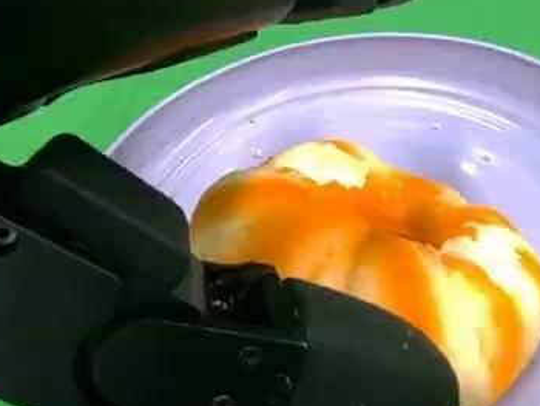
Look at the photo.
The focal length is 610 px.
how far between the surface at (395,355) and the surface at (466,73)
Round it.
roughly 16 cm
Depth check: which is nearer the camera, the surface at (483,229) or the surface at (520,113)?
the surface at (483,229)
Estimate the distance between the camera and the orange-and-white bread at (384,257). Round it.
roughly 15 cm
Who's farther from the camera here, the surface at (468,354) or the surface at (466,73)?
the surface at (466,73)
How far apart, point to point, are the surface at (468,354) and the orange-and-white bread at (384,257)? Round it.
roughly 3 cm
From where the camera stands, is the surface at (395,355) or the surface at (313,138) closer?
the surface at (395,355)
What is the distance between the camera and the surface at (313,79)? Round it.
roughly 26 cm
